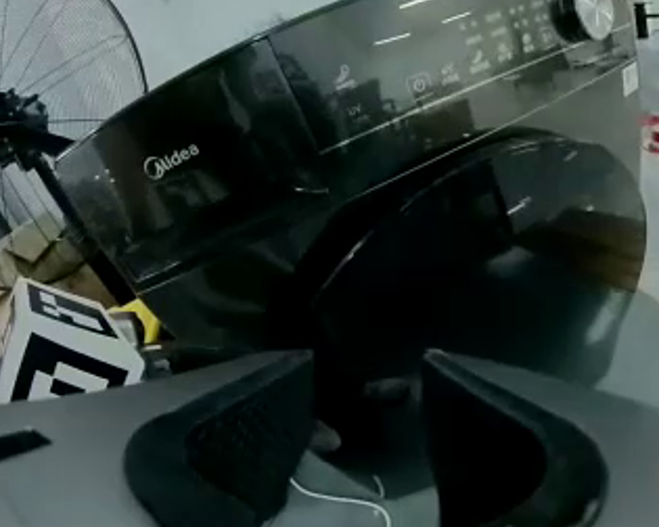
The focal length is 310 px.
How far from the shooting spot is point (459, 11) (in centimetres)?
16.6

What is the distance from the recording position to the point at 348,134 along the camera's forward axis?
20.6 cm

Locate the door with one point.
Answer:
(492, 256)

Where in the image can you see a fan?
(11, 99)

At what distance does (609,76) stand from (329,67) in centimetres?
29.3

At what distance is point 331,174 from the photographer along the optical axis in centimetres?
22.2

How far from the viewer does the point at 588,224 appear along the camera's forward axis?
26.5 cm

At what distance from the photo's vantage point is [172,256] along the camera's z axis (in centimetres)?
25.0

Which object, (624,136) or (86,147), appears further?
(624,136)

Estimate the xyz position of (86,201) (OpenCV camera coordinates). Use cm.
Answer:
(-19.2, -4.0, 21.8)

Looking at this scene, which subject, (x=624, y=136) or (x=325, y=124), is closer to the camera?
(x=325, y=124)

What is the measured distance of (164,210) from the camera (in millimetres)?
227

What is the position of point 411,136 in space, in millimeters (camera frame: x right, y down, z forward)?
(59, -92, 212)

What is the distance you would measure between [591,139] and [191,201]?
0.381 metres

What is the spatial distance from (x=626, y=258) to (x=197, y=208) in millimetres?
488

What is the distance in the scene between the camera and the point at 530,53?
187 millimetres

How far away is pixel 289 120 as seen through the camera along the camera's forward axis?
7.80 inches

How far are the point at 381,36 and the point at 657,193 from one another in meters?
0.814

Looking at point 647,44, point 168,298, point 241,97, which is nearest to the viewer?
point 241,97
